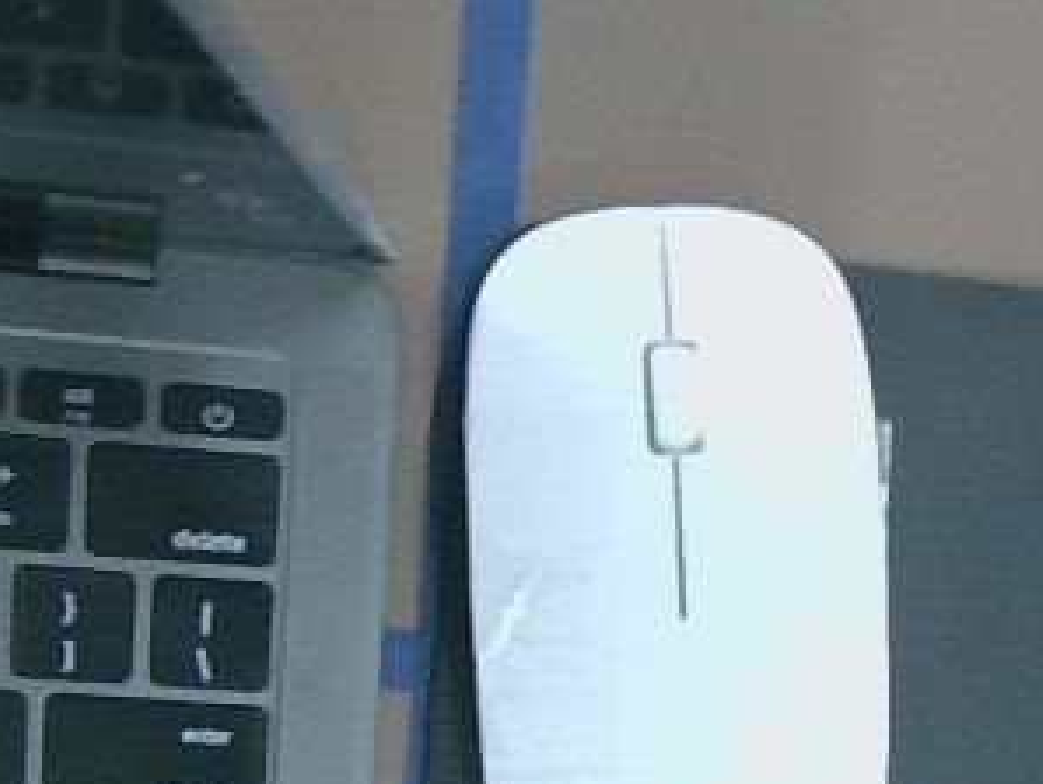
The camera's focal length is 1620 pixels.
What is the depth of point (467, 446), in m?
0.235
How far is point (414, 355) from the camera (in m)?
0.236
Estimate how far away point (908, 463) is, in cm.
24.5
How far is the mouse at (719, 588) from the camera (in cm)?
24.1
